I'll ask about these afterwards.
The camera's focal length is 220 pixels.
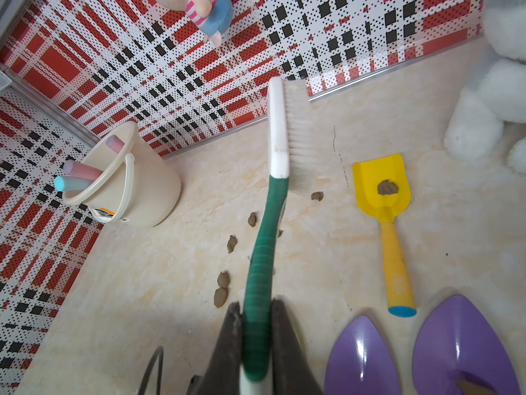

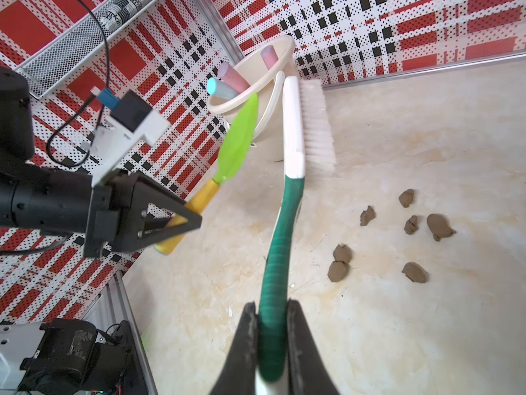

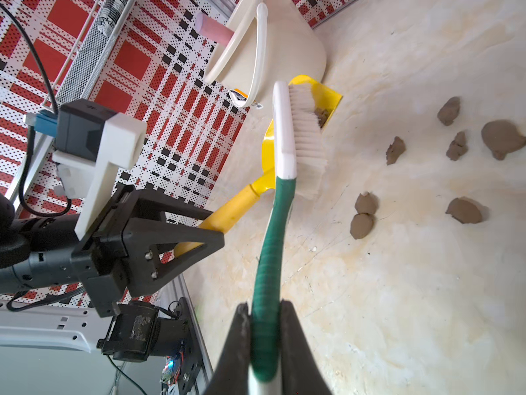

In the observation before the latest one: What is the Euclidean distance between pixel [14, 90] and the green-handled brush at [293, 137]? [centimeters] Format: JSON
{"answer_cm": 20.9}
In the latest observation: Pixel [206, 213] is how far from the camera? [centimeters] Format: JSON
{"answer_cm": 22.6}
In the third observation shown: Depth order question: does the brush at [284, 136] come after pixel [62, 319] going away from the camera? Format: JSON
{"answer": false}
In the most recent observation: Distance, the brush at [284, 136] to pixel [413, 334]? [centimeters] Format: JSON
{"answer_cm": 18.7}
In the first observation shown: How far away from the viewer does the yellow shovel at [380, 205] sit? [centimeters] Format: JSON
{"answer_cm": 32.3}
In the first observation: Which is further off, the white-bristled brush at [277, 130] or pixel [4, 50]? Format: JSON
{"answer": "pixel [4, 50]"}
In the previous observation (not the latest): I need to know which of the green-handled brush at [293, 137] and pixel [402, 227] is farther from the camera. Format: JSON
{"answer": "pixel [402, 227]"}
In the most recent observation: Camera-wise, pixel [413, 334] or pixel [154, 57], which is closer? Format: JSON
{"answer": "pixel [413, 334]"}
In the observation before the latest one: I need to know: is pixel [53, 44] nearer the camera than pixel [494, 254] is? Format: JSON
{"answer": false}
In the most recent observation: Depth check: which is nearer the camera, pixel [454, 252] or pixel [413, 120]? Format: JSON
{"answer": "pixel [454, 252]"}
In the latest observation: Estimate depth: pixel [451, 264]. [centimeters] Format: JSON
{"answer_cm": 18.2}
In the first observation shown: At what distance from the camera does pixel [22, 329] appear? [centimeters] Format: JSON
{"answer_cm": 54.6}
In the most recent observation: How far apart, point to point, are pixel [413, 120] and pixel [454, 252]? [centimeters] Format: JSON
{"answer_cm": 14.4}
